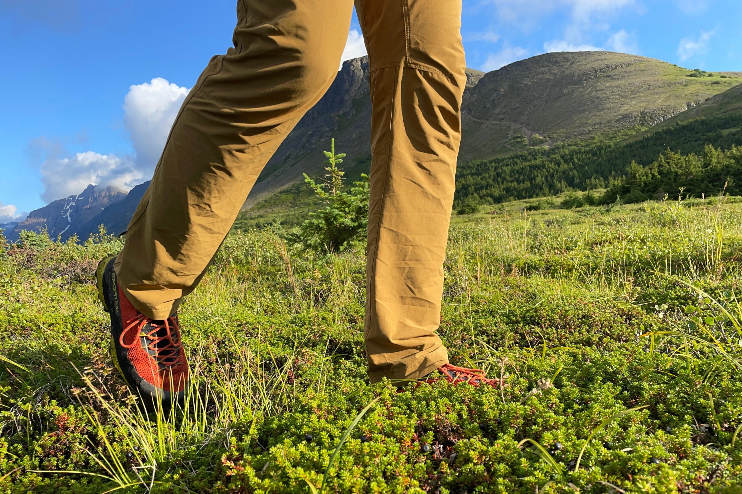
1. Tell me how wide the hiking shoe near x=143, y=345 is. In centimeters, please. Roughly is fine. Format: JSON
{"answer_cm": 12}
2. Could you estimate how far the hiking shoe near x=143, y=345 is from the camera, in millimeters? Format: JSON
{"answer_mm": 781}
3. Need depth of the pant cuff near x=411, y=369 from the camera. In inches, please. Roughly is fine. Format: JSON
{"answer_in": 29}
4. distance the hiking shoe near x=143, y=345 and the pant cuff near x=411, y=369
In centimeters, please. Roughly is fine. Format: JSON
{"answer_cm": 43}
